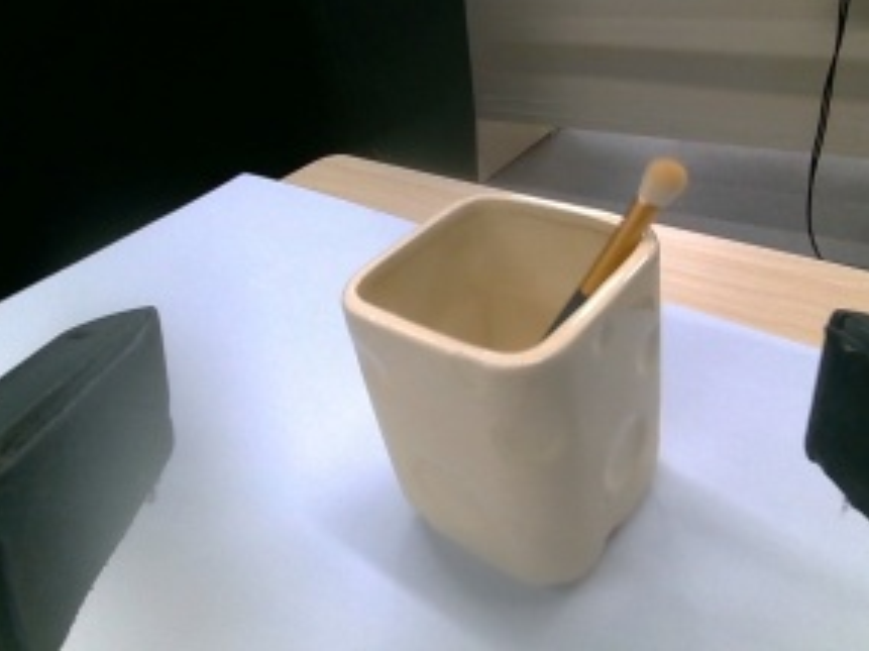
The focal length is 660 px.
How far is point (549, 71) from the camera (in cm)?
157.6
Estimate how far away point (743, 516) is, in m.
0.239
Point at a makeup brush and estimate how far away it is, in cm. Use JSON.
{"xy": [664, 177], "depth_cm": 19.3}
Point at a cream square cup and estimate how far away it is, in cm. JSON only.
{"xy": [513, 404], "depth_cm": 17.5}
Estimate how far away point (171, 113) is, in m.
1.021
